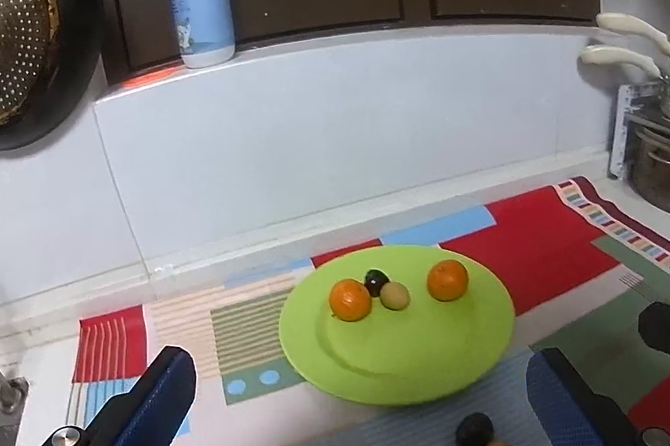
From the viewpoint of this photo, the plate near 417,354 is 35.8 cm away.
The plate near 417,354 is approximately 21.5 cm in width.
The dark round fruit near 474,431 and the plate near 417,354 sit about 10.6 cm from each other.
